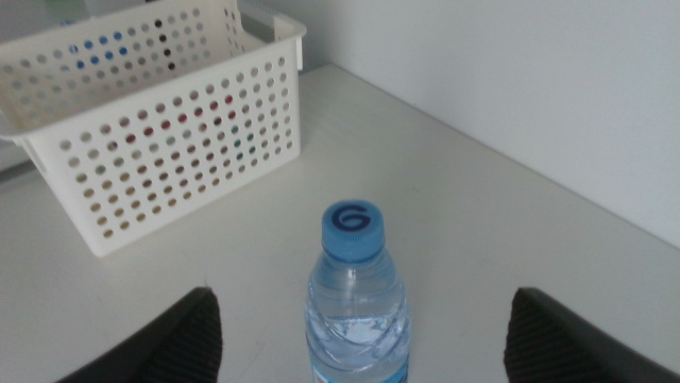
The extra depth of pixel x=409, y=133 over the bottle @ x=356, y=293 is 0.374 meters.
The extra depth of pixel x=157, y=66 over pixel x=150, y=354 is 0.473 meters.
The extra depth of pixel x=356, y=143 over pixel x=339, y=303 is 0.354 meters.
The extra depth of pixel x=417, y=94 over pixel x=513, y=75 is 0.134 meters.
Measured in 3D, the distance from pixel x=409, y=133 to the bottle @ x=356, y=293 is 0.402 meters.
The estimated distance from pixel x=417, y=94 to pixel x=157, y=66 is 0.320 meters.
